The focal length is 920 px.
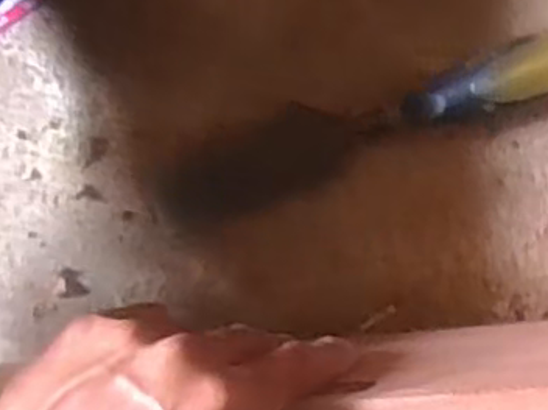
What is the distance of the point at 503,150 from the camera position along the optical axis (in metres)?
0.46

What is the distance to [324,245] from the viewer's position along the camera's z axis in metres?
0.47

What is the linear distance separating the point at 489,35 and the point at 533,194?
84 mm

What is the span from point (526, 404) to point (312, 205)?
176 mm

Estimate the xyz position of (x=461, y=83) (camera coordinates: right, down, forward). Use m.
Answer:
(0.089, -0.058, 0.430)

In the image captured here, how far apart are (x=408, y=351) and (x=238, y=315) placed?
4.94 inches

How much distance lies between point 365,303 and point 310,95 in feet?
0.36

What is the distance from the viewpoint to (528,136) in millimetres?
459

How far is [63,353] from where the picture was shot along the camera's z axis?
1.130 feet

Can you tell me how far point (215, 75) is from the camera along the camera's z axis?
474 millimetres

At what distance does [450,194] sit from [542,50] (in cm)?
8.6

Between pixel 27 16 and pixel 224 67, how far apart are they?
0.11 meters

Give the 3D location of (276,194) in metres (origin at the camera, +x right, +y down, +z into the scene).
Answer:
(0.002, -0.006, 0.476)

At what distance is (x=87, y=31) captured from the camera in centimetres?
48.0

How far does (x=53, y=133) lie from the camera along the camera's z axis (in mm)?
504

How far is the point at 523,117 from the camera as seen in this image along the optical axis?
1.499ft

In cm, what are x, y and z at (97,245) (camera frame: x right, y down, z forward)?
(-9.1, 2.1, 50.2)

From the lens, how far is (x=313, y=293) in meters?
0.48
